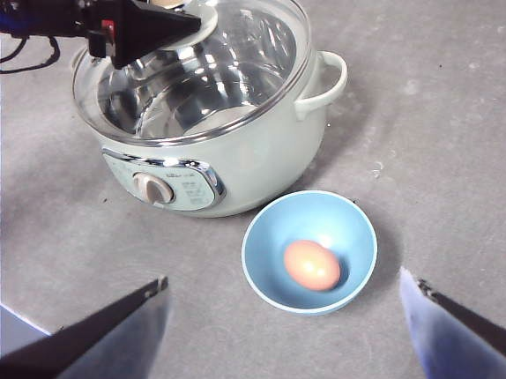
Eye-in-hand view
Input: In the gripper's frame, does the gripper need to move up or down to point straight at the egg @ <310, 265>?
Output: Shift down.
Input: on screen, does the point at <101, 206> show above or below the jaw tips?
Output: In the shot, the point at <101, 206> is above the jaw tips.
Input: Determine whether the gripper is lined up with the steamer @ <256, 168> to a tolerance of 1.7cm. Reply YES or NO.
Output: NO.
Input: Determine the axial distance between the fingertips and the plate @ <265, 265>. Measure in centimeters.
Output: About 21.9cm, forward only.
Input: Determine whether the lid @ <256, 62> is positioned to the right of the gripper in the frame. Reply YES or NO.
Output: NO.
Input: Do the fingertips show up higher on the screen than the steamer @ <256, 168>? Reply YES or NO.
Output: NO.
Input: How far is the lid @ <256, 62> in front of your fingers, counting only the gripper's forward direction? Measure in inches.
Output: The lid @ <256, 62> is 15.5in ahead.
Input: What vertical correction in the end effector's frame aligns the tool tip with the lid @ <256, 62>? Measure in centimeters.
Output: It's 6.5cm up.
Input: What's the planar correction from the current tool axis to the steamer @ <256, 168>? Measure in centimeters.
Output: You'd move 3.0cm to the left and 2.7cm down.
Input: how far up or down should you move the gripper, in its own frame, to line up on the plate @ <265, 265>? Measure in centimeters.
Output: It's 11.5cm down in the gripper's frame.
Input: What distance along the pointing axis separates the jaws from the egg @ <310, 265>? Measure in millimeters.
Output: 204mm ahead.
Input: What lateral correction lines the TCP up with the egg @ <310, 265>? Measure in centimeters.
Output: It's 2.0cm to the right.
